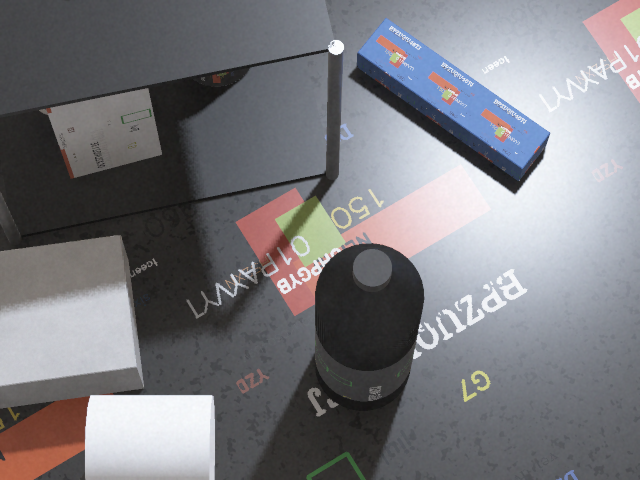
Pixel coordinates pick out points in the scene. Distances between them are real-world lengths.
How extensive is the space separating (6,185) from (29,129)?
5.9 centimetres

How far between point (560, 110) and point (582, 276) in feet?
0.542

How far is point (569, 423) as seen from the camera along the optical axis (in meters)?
1.819

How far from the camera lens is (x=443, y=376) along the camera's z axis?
1831 millimetres

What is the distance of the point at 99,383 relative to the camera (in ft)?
5.854

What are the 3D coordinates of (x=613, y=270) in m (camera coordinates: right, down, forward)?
(0.273, 0.028, 1.862)

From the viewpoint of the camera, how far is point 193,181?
74.00 inches

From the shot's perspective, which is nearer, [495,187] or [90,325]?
[90,325]

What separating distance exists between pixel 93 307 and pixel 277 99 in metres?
0.287

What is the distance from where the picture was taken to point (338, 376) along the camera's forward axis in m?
1.722

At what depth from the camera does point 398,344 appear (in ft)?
5.299

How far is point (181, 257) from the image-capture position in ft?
6.116

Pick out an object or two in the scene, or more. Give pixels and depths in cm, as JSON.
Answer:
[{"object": "box", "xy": [452, 99], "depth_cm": 187.2}]

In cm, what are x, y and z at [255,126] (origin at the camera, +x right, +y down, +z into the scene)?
(-6.1, -10.7, 189.6)

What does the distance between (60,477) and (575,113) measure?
592 mm

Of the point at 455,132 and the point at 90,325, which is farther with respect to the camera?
the point at 455,132

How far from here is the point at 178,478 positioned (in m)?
1.306
